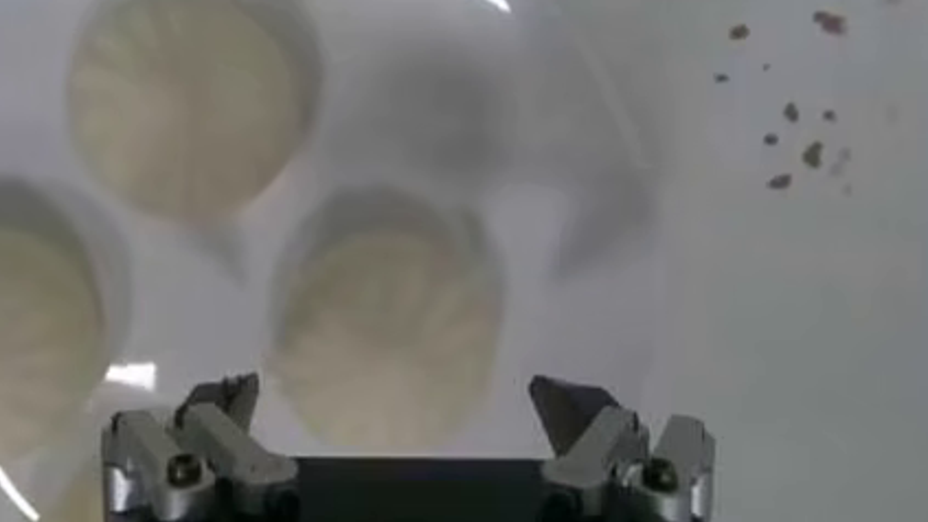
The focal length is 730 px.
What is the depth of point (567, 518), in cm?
14.8
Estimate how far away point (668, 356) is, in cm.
28.4
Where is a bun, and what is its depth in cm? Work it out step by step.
Pixel: (382, 316)
Edges: (284, 312), (489, 371)
Apparent span = √((489 − 284)² + (371 − 312)²) = 213 px
Physical span ≈ 8.1 cm
Distance = focal length × physical span ÷ apparent span = 730 × 8.1 ÷ 213 = 27.8 cm
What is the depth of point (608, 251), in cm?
27.8
